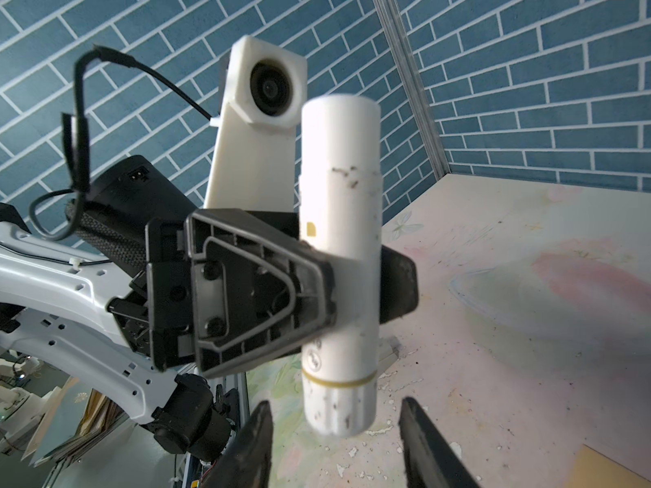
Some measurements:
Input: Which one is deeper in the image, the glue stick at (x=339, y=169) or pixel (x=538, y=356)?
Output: pixel (x=538, y=356)
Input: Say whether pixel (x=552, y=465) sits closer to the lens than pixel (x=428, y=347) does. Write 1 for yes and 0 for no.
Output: 1
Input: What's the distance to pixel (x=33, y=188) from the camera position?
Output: around 0.546 m
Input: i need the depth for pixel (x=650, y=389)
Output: around 0.248 m
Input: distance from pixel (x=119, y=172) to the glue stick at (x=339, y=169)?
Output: around 0.171 m
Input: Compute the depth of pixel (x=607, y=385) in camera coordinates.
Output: around 0.267 m
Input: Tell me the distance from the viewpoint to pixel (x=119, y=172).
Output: around 0.179 m
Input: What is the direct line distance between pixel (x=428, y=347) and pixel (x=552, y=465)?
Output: around 0.178 m
